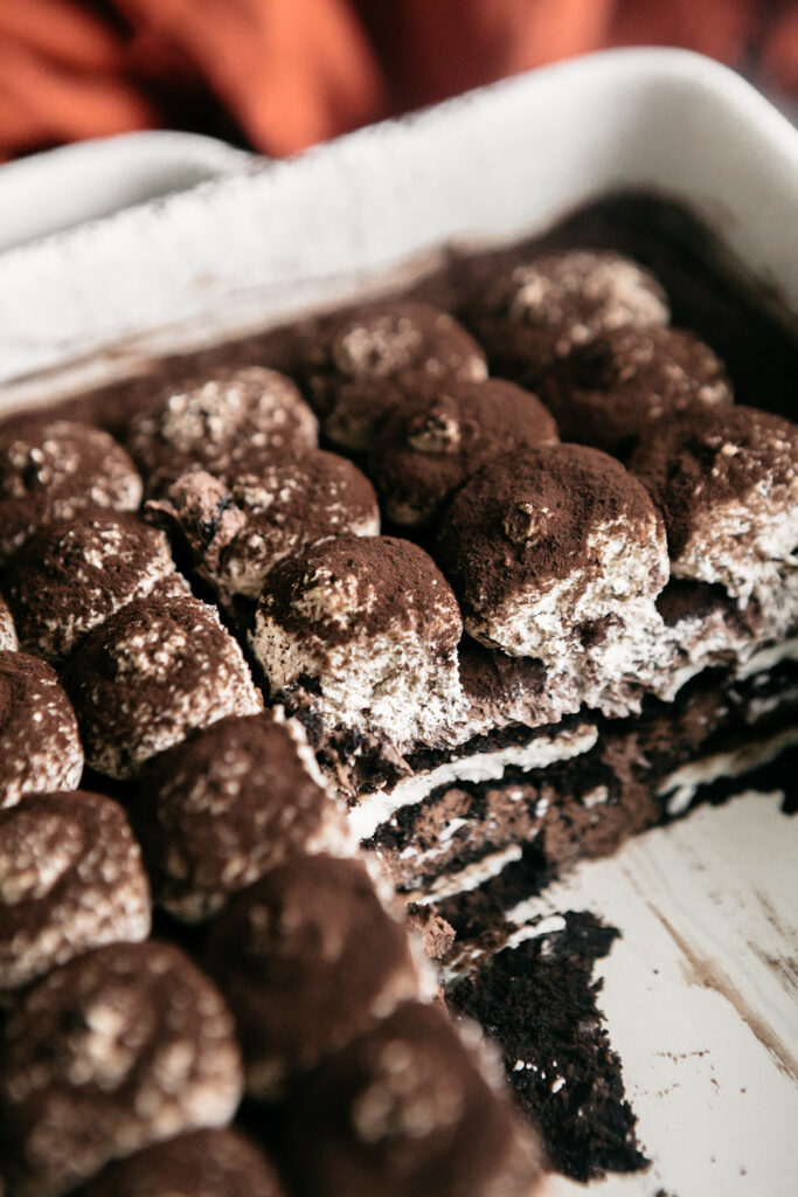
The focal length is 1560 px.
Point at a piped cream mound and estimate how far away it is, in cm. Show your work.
Pixel: (557, 562)
Edges: (488, 466), (635, 665)
Apparent span = sqrt((635 - 488)^2 + (665 - 466)^2) = 247 px
True span ≈ 4.3 cm
Depth = focal length * true span / apparent span = 1560 * 4.3 / 247 = 27.2 cm
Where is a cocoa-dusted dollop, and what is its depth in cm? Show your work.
Pixel: (307, 964)
Edges: (250, 1090), (355, 859)
Apparent span = sqrt((355 - 250)^2 + (1090 - 859)^2) = 254 px
True span ≈ 3.7 cm
Depth = focal length * true span / apparent span = 1560 * 3.7 / 254 = 22.7 cm
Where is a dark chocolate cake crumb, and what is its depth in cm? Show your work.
Pixel: (559, 1045)
Edges: (522, 942), (599, 1175)
Apparent span = sqrt((599 - 522)^2 + (1175 - 942)^2) = 245 px
True span ≈ 4.3 cm
Depth = focal length * true span / apparent span = 1560 * 4.3 / 245 = 27.4 cm
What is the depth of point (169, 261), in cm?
33.9
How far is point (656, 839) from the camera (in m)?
0.309
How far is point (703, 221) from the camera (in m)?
0.350
